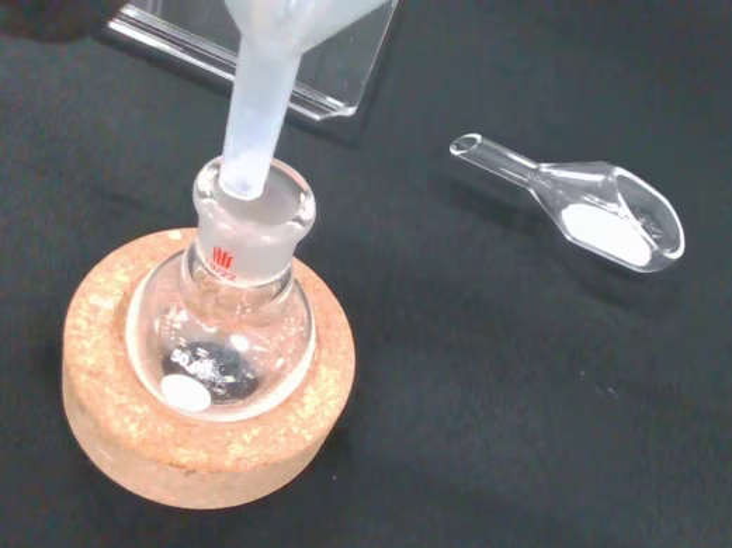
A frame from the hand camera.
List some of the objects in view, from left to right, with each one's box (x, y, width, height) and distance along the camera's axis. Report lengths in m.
- cork ring stand: [62, 229, 293, 280], 0.216 m
- clear plastic tray: [107, 0, 292, 122], 0.352 m
- glass round-bottom flask: [125, 159, 190, 263], 0.220 m
- glass weighing funnel: [450, 133, 234, 140], 0.355 m

